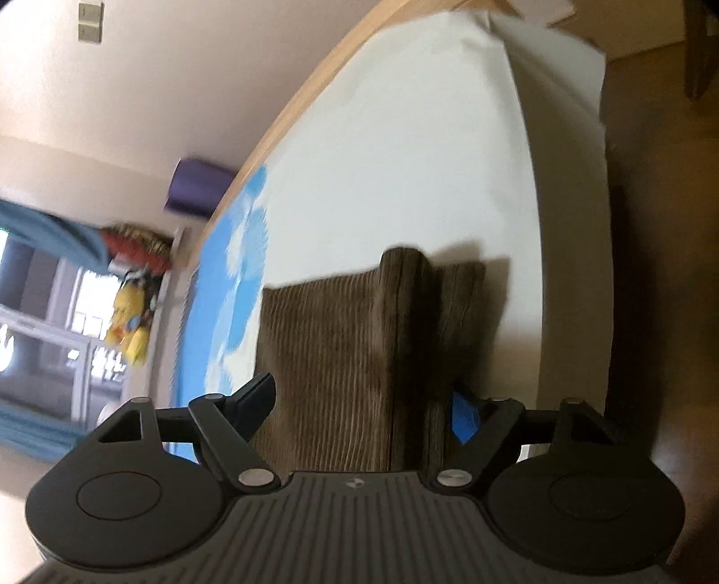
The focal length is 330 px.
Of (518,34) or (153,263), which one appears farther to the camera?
(153,263)

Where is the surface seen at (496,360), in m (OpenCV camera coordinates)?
(0.058, 0.024, 0.131)

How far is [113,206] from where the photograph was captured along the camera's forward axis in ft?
3.87

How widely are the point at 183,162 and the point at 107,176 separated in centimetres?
46.9

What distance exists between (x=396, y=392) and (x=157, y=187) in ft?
5.19

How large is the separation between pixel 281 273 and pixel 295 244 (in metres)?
0.04

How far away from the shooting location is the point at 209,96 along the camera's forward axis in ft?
2.80

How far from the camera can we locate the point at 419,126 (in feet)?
0.69

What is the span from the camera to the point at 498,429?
0.07m

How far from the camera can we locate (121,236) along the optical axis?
3.879ft

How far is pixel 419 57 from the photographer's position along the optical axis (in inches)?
8.81

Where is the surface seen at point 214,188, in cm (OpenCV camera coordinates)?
(-55.6, -44.4, 118.1)

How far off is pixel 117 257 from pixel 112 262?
0.04 metres

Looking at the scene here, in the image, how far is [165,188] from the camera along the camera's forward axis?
1.30 meters

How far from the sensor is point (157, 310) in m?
1.31

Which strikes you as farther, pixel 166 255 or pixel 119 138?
pixel 166 255

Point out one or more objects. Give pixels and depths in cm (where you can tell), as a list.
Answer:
- bedsheet [404,157]: 21.8 cm
- pants [332,359]

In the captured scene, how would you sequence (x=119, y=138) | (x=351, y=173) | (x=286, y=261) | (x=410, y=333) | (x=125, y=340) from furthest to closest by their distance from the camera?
(x=125, y=340)
(x=119, y=138)
(x=286, y=261)
(x=351, y=173)
(x=410, y=333)
